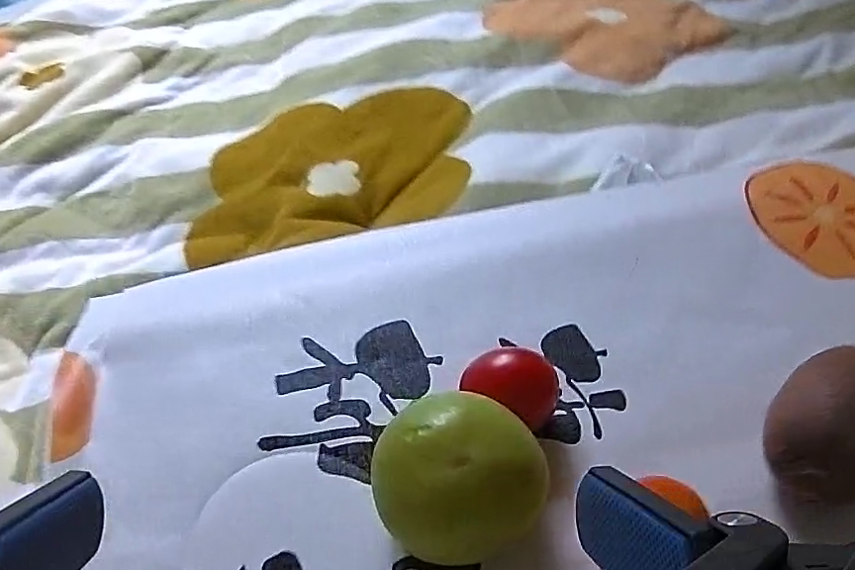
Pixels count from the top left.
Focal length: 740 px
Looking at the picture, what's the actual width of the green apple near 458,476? 4.9 cm
